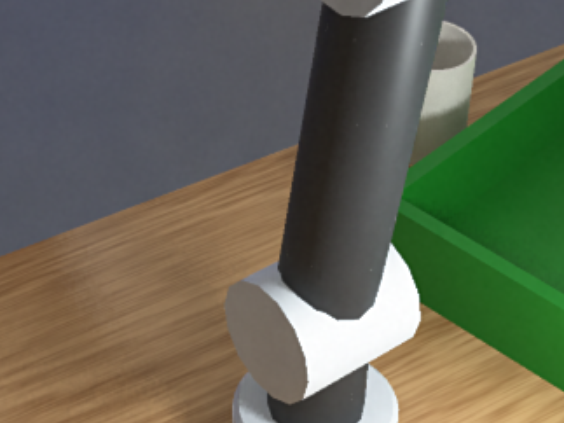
1. What's the z-distance of pixel (430, 6) from the camera? [meters] Format: JSON
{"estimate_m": 0.91}
2. In terms of depth, which comes first from the camera: pixel (502, 334) or pixel (302, 350)? Format: JSON
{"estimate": "pixel (302, 350)"}
3. Depth to pixel (498, 338), please. [meters] Format: JSON
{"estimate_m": 1.27}
4. How far back from the lens is pixel (212, 305)? [meters] Format: JSON
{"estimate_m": 1.31}
5. Depth to pixel (322, 256), please. [meters] Format: JSON
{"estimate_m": 1.04}
